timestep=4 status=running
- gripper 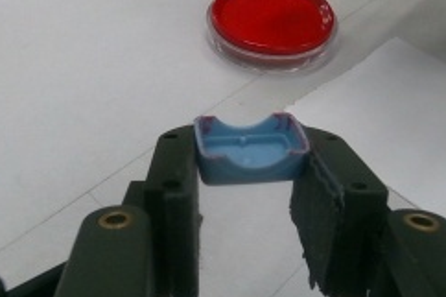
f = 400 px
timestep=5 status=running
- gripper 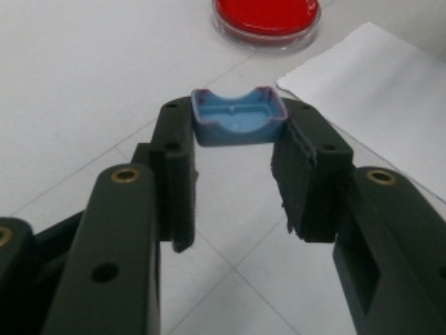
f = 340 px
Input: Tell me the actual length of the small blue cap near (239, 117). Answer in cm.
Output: 2.3
